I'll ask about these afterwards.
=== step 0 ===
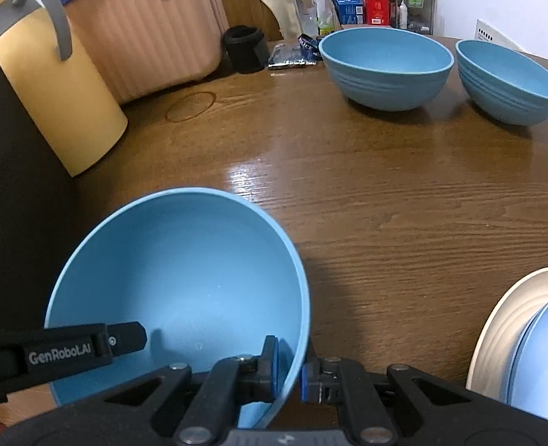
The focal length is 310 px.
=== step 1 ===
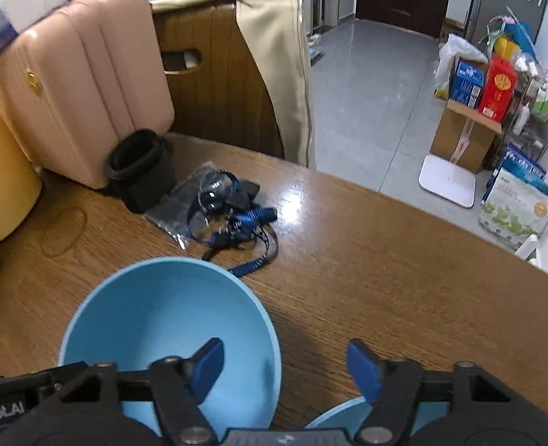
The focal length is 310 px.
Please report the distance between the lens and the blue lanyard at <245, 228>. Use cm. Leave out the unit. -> 27.9
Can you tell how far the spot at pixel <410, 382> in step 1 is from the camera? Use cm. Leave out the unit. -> 7.0
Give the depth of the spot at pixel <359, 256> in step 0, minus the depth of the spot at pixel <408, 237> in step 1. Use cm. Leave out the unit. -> -6.4
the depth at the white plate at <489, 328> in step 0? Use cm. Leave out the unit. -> 15.1
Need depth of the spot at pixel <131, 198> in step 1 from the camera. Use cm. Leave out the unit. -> 31.1
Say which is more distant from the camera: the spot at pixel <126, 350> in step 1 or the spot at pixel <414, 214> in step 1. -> spot at pixel <414, 214> in step 1
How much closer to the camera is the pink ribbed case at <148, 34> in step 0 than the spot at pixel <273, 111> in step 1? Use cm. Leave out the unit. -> 10.3
